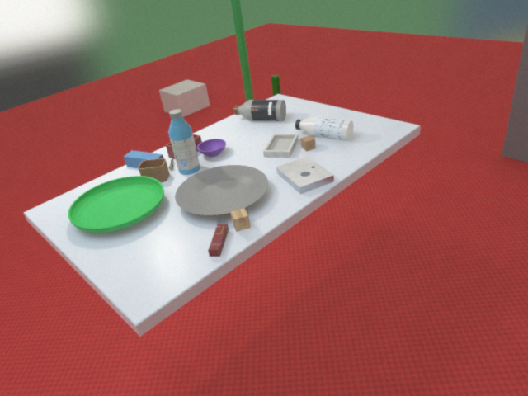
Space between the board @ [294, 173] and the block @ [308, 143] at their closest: 6 centimeters
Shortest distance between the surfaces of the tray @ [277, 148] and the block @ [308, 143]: 2 centimeters
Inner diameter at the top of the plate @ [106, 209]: 21 centimeters
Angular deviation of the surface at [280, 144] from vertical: 90 degrees
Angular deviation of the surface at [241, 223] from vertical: 0 degrees
